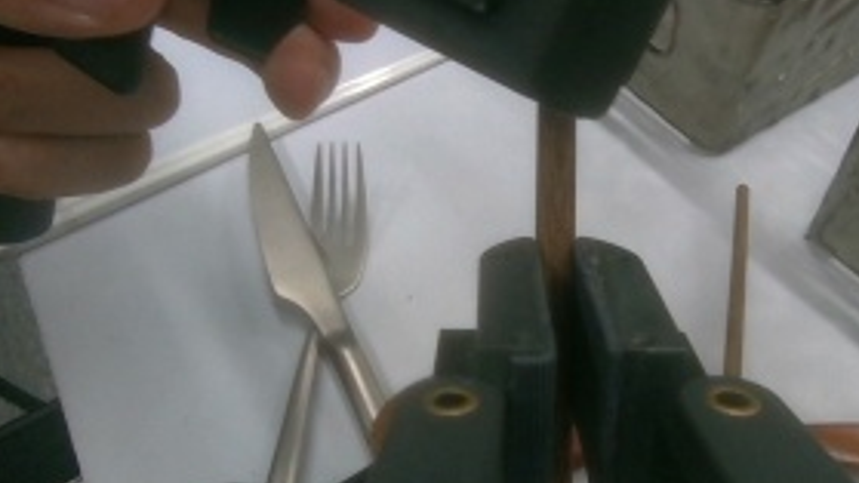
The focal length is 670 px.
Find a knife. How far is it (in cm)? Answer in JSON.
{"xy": [290, 247], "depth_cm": 26.2}
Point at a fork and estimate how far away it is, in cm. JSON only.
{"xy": [340, 198], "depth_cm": 28.2}
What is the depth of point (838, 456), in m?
0.197
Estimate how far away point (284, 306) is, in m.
0.253
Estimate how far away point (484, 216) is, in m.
0.274
